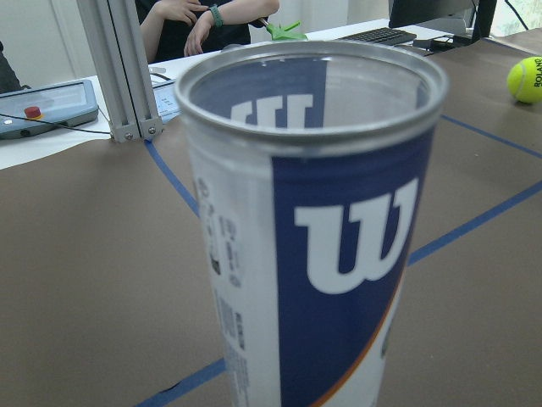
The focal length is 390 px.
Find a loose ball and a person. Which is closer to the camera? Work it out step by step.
Loose ball: at (527, 77), depth ≈ 58.1 cm
Person: at (204, 21), depth ≈ 131.5 cm
Comparison: 58.1 < 131.5
Closer to the camera: loose ball
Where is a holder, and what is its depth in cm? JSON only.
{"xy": [322, 254], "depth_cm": 10.2}
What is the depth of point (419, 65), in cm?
12.5
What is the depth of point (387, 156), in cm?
9.0
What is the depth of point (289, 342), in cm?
12.6
